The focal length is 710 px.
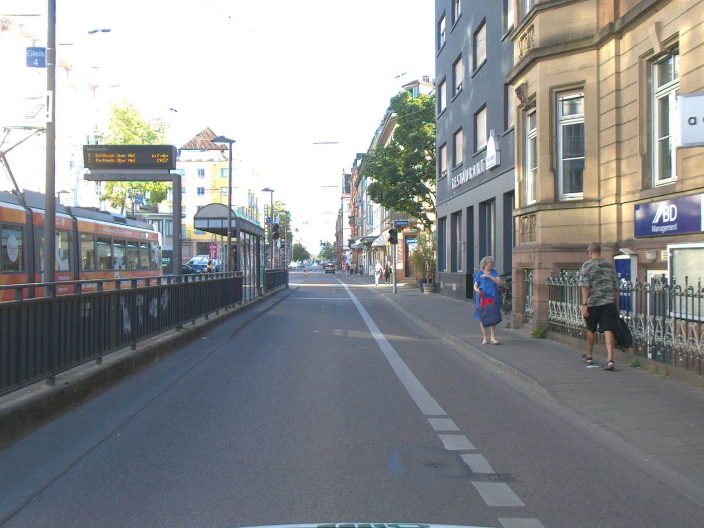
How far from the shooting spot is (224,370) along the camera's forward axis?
10.4 meters

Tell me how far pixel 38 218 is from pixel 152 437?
1506cm

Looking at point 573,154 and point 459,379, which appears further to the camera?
point 573,154

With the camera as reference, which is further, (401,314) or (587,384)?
(401,314)

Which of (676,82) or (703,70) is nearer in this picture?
(703,70)

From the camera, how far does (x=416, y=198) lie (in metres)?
47.2

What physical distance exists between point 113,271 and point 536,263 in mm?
16423

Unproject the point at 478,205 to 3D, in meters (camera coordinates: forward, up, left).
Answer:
(24.69, 1.94, -4.39)

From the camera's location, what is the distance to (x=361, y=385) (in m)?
9.33

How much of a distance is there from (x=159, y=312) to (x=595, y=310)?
643 cm

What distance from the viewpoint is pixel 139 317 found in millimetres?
9575

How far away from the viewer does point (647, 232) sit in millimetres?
12167

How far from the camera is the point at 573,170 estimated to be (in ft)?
58.5

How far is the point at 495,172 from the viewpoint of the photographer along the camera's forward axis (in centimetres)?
2247

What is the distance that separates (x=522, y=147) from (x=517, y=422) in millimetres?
10061

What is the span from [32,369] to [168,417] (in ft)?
5.25

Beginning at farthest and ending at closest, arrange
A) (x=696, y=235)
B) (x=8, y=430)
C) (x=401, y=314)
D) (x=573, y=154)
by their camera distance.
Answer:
(x=401, y=314) > (x=573, y=154) > (x=696, y=235) > (x=8, y=430)

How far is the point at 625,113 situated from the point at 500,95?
29.4ft

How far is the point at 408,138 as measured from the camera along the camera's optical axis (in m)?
42.9

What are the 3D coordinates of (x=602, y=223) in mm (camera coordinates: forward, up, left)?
(13826, 749, -4828)

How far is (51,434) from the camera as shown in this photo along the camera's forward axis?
241 inches

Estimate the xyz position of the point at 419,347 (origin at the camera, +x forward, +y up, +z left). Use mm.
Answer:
(13672, -1527, -1284)

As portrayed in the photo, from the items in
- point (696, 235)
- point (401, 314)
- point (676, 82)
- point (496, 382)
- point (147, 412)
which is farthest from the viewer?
point (401, 314)
